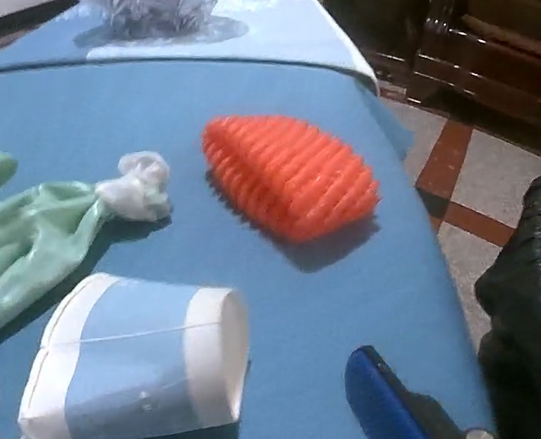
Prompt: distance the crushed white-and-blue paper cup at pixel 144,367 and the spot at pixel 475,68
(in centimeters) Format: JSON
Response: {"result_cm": 181.4}

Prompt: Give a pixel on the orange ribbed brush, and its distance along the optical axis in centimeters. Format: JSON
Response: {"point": [290, 176], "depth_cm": 22.7}

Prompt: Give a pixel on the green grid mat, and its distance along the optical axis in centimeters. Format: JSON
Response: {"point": null, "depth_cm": null}

